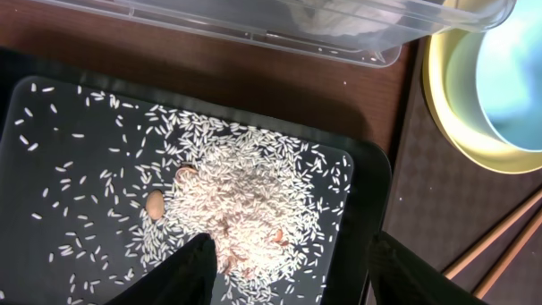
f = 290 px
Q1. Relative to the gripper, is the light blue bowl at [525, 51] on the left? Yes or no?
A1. no

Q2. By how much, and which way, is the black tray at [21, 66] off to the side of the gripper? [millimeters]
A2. left by 164 millimeters

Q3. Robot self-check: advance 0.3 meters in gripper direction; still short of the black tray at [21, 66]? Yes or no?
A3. no

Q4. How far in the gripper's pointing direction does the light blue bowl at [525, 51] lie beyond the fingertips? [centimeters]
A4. 20.1 centimeters

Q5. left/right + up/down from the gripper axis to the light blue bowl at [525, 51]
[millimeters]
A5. right by 214 millimeters, then up by 33 millimeters

